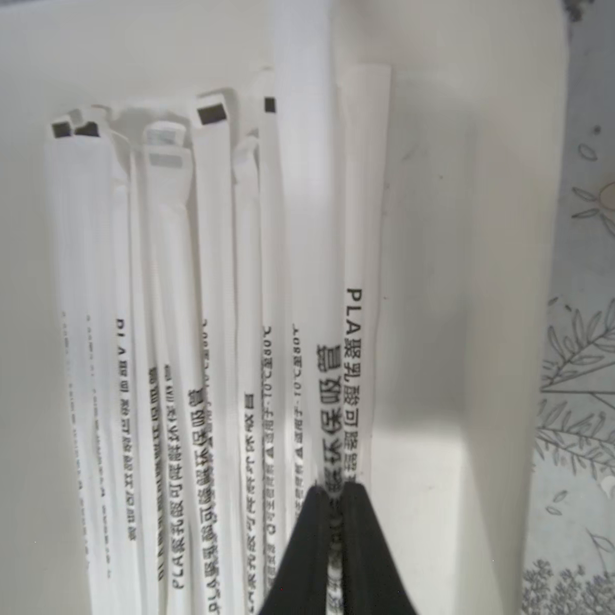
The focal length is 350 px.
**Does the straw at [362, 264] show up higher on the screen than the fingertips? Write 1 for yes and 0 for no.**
1

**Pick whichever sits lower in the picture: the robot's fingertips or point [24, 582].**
point [24, 582]

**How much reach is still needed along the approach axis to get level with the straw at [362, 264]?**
46mm

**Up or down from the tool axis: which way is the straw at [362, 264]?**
up

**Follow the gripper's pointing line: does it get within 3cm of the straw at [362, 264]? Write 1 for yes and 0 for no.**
0

